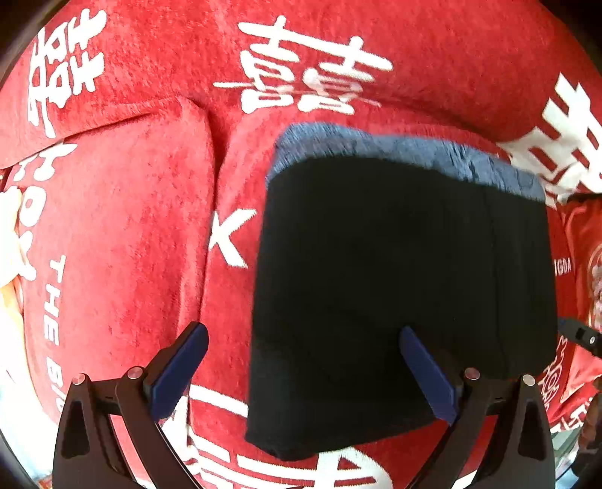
Query: Tell me which of the spot at pixel (118,211) and the spot at pixel (449,121) is more distant from the lens.
Options: the spot at pixel (118,211) | the spot at pixel (449,121)
Result: the spot at pixel (449,121)
Query: Report the point-to-point distance between the spot at pixel (375,445) and the spot at pixel (334,414).
Options: 0.107 meters | 0.050 meters
Result: 0.107 meters
Query: Please determine how far apart the spot at pixel (393,181) and the spot at pixel (137,337) are.
Options: 0.157 meters | 0.229 meters
Result: 0.229 meters
Query: Tell me: the spot at pixel (137,337) or the spot at pixel (334,414), which is nearer the camera?
Options: the spot at pixel (334,414) | the spot at pixel (137,337)
Result: the spot at pixel (334,414)
Query: How far away from the viewer does the spot at pixel (222,66) sit?
Options: 0.093 meters | 0.175 meters
Result: 0.175 meters
Query: Check which of the spot at pixel (375,445) and the spot at pixel (393,181) is farther from the camera.
Options: the spot at pixel (393,181) | the spot at pixel (375,445)
Result: the spot at pixel (375,445)
